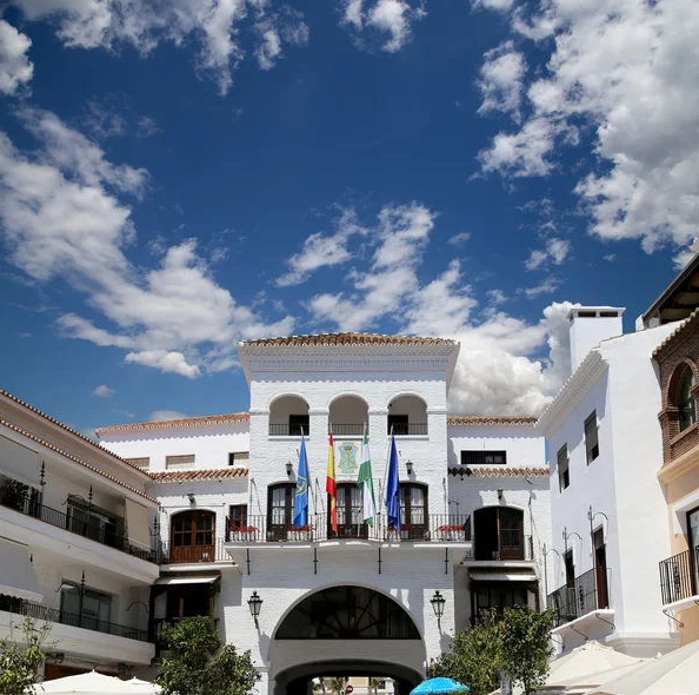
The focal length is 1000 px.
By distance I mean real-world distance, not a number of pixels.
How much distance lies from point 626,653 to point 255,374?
54.5 ft

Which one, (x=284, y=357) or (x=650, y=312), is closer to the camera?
(x=650, y=312)

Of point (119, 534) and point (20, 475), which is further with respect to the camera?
point (119, 534)

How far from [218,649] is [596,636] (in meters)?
10.9

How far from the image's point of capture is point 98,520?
33.2 metres

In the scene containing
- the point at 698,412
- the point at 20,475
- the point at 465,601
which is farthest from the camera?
the point at 465,601

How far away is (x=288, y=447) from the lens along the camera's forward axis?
1307 inches

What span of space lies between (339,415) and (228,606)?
748 centimetres

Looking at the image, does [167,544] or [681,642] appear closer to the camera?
[681,642]

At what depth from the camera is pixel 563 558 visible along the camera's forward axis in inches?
1092

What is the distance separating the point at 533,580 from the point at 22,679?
2042cm

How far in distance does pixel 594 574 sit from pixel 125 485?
53.0 feet

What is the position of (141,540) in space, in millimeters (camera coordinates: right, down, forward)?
(-7023, 6507, 33965)

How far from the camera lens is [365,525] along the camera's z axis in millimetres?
32215

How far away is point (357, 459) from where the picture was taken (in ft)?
108

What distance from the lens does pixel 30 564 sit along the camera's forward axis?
89.6 ft

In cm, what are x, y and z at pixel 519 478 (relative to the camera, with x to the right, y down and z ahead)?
(586, 452, 3462)

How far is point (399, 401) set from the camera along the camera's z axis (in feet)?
116

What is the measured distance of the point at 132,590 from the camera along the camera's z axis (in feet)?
113

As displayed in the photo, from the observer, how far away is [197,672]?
24370 millimetres

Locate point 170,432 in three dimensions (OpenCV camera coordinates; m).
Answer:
(-7.25, 3.45, 40.56)

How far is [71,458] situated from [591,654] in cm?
1674

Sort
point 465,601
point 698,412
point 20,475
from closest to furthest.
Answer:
point 698,412 → point 20,475 → point 465,601
